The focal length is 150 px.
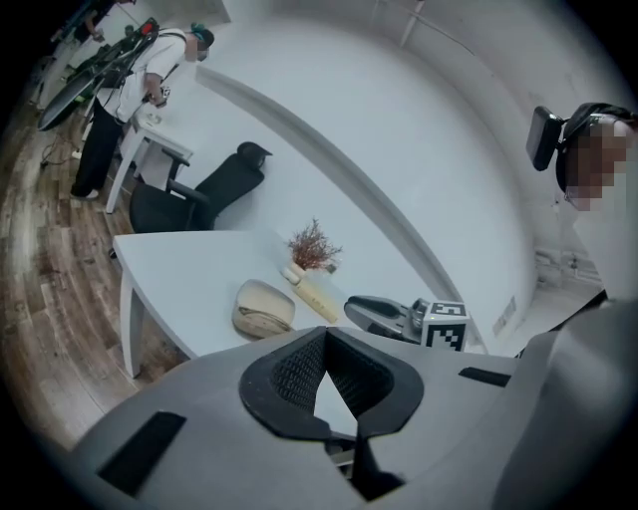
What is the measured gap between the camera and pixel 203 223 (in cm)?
86.3

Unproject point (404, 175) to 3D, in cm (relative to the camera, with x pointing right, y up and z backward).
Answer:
(58.0, 55.3, -91.7)

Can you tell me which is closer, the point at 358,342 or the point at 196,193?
the point at 358,342

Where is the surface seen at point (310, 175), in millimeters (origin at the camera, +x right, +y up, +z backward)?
(-85, 586, -1051)

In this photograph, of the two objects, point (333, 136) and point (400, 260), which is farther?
point (400, 260)

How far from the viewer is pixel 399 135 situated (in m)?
0.865

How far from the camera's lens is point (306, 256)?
61.6cm

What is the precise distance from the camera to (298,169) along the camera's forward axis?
104.1 centimetres

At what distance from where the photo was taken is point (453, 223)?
3.190 ft

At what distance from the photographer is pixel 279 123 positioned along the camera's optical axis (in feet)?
3.195

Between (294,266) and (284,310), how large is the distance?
0.266 meters

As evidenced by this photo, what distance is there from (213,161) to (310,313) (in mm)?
1418

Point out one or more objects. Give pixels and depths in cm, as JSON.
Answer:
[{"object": "case", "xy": [264, 307], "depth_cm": 33.2}, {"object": "black office chair", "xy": [200, 194], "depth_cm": 61.1}, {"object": "long wooden block", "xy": [316, 297], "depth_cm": 59.5}]

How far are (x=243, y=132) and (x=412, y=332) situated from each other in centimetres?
158.7

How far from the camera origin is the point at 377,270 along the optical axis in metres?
1.171

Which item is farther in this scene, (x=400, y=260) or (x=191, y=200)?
(x=400, y=260)

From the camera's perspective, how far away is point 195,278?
26.8 centimetres

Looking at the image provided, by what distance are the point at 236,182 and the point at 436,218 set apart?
4.791 feet
